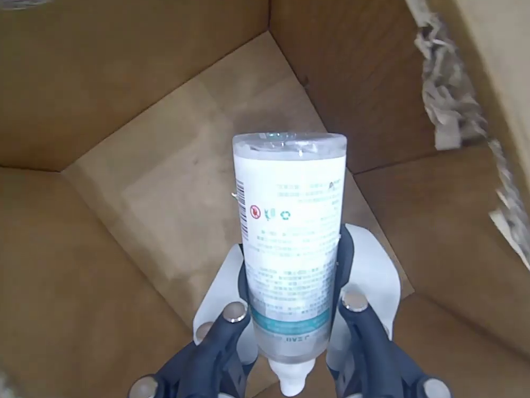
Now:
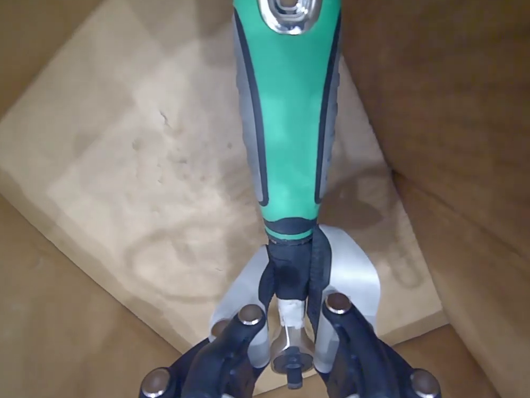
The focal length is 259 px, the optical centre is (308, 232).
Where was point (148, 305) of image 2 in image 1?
[179, 290]
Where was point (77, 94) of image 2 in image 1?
[162, 129]
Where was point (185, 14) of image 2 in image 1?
[234, 90]
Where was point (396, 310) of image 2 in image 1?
hidden
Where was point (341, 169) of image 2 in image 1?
hidden
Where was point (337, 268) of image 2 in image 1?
moved
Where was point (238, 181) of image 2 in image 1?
hidden
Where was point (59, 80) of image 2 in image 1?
[151, 120]
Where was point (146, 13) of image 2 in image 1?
[213, 88]
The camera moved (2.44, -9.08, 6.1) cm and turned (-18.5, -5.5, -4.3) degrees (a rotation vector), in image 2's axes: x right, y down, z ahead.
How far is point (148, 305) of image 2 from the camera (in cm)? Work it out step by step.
Same point in image 1: (179, 290)
Lens distortion: small
Corrected for the turn = (179, 290) rotated by (18.5, 5.5, 4.3) degrees = (210, 196)
Shift in y = 196 - 305 = -109 px
Pixels from centre = 196 - 232 = -36 px
Depth = (focal length * move down - pixels from centre * move ahead) / shift = (259 * (-9.08) - (-36) * 6.1) / (-109) = (-2351.72 - (-219.6)) / (-109) = -2132.12 / (-109) = 19.6 cm
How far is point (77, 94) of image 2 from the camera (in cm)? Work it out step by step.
Same point in image 1: (162, 129)
Lens distortion: too large to triangulate
Estimated depth ~ 12.6 cm
